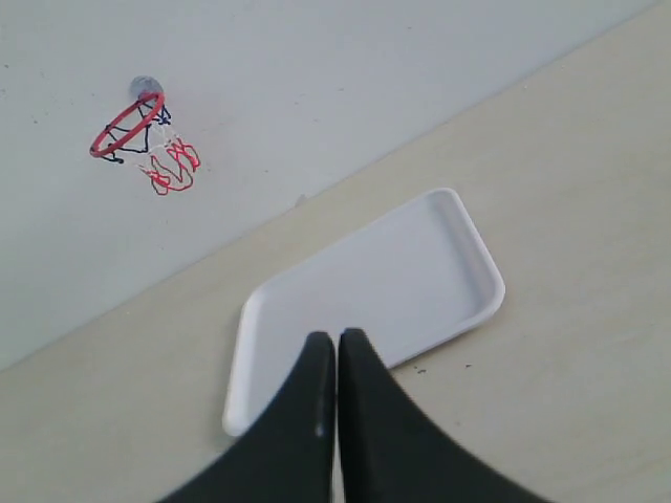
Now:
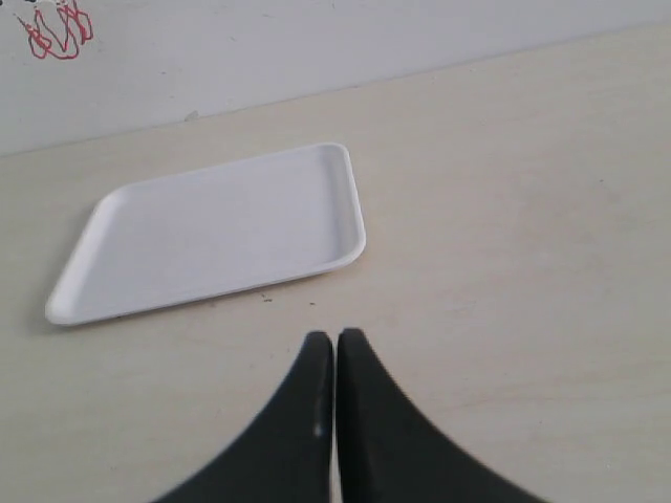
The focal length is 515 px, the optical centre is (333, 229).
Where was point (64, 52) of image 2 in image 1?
[181, 183]
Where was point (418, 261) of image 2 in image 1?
[569, 294]
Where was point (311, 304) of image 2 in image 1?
[467, 367]
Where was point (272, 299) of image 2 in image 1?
[425, 369]
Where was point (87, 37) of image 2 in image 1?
[196, 164]
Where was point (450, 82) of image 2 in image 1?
[542, 87]
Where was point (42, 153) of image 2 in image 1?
[186, 272]
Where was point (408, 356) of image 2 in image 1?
[591, 407]
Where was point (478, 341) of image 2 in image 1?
[668, 372]
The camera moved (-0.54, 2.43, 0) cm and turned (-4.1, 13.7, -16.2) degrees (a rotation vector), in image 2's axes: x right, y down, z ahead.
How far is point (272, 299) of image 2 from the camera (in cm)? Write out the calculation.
In image 1: (425, 369)
Lens distortion: small
With the camera's turn undone = (425, 369) rotated by (4.1, -13.7, 16.2) degrees = (265, 332)
Shift in y = 332 - 299 = 33 px
Pixels from centre = 332 - 229 = 103 px
Depth = (focal length × move down - pixels from centre × move ahead) / shift = (515 × 2.43 - 103 × 0) / 33 = (1251.45 - 0) / 33 = 1251.45 / 33 = 37.9 cm
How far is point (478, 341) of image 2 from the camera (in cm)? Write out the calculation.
In image 1: (668, 372)
Lens distortion: small
With the camera's turn undone = (668, 372) rotated by (4.1, -13.7, 16.2) degrees = (471, 381)
Shift in y = 381 - 341 = 40 px
Pixels from centre = 381 - 229 = 152 px
Depth = (focal length × move down - pixels from centre × move ahead) / shift = (515 × 2.43 - 152 × 0) / 40 = (1251.45 - 0) / 40 = 1251.45 / 40 = 31.3 cm
